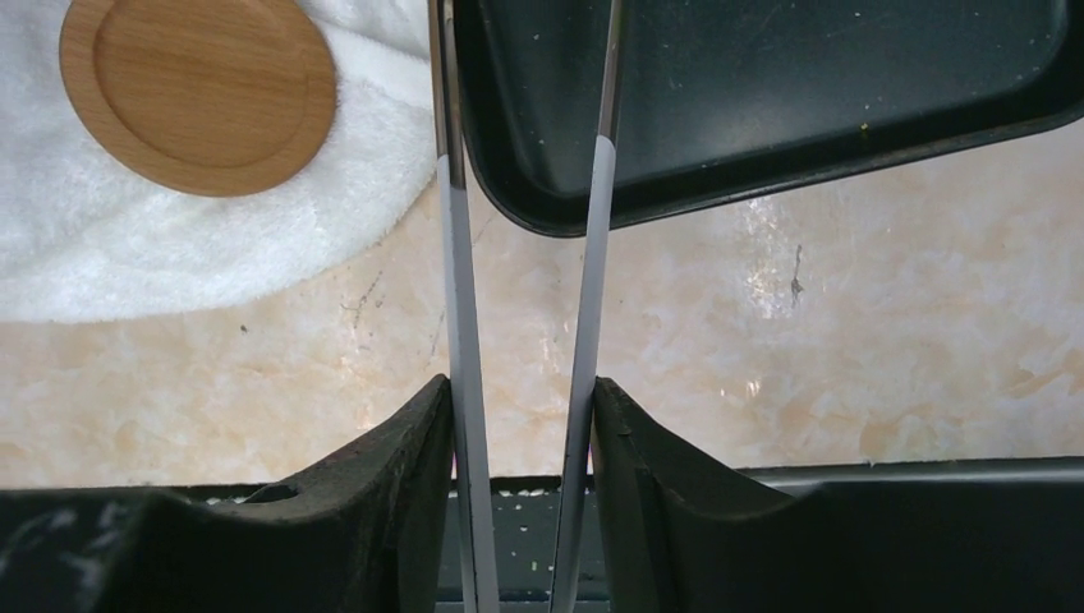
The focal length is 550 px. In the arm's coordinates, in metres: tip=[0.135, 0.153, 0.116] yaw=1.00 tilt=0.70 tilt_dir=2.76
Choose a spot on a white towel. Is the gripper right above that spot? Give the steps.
White towel: at (122, 249)
Going straight down, the gripper lands at: (569, 313)
Gap right in the picture ≈ -0.184 m
Gap up in the picture ≈ 0.029 m
Picture right, in the arm's axes = (cos(yaw), sin(yaw)) = (cos(1.00), sin(1.00)) = (0.540, 0.841)
Picture up, in the arm's axes = (-sin(yaw), cos(yaw)) = (-0.841, 0.540)
Move = gap right × picture right + gap up × picture up = -0.184 × (0.540, 0.841) + 0.029 × (-0.841, 0.540) = (-0.124, -0.139) m
Goal = tip + move = (0.135, 0.153) + (-0.124, -0.139) = (0.011, 0.014) m
Distance to move = √((-0.124)² + (-0.139)²) = 0.186 m
Lined up (within 0.02 m)? 0.186 ≥ 0.02, so no
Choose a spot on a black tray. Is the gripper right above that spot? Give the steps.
Black tray: at (788, 95)
Going straight down, the gripper lands at: (569, 313)
Gap right in the picture ≈ 0.088 m
Gap up in the picture ≈ 0.092 m
Picture right, in the arm's axes = (cos(yaw), sin(yaw)) = (cos(1.00), sin(1.00)) = (0.540, 0.841)
Picture up, in the arm's axes = (-sin(yaw), cos(yaw)) = (-0.841, 0.540)
Move = gap right × picture right + gap up × picture up = 0.088 × (0.540, 0.841) + 0.092 × (-0.841, 0.540) = (-0.030, 0.124) m
Goal = tip + move = (0.135, 0.153) + (-0.030, 0.124) = (0.105, 0.277) m
Distance to move = √((-0.030)² + 0.124²) = 0.128 m
Lined up (within 0.02 m)? 0.128 ≥ 0.02, so no
